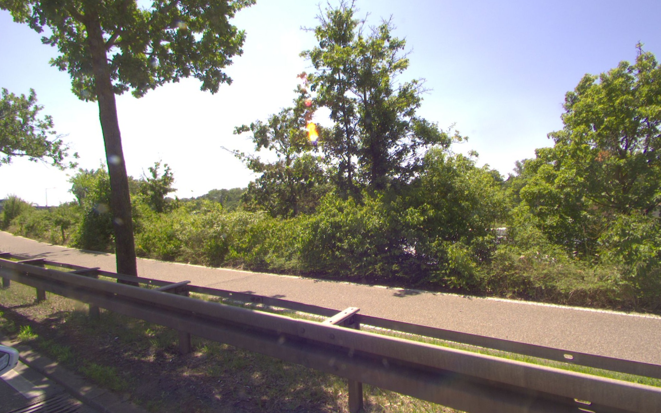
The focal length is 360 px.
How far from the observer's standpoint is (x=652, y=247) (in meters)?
5.25

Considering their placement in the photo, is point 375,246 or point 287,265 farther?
point 287,265

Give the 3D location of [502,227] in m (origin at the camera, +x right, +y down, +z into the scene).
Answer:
(3.31, 0.38, 6.84)

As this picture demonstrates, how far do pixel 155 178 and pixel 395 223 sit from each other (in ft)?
58.2

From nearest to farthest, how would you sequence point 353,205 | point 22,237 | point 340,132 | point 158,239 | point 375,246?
point 375,246 → point 353,205 → point 340,132 → point 158,239 → point 22,237

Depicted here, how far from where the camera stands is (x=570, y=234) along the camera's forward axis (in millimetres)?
6502

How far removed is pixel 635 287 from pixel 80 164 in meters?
18.5

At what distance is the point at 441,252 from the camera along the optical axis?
5880mm

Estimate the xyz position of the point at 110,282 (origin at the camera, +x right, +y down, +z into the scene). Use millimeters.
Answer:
(-4321, 1435, 7020)

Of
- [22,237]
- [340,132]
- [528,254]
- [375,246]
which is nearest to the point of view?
[528,254]

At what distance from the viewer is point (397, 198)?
23.0ft

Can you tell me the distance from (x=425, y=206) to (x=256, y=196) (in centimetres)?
1109

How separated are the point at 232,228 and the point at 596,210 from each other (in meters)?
9.20

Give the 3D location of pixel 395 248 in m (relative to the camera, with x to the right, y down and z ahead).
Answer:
(1.17, 0.73, 6.38)

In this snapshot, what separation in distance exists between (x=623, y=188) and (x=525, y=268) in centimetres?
420

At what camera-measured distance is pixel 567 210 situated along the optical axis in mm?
7670

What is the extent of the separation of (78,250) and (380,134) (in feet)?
38.3

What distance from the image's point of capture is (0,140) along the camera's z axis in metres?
12.0

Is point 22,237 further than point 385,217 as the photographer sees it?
Yes

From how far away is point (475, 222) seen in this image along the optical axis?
236 inches

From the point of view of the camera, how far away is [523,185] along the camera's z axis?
6427 mm

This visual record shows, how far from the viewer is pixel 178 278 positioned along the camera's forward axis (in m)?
7.52

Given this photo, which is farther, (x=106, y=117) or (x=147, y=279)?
(x=147, y=279)
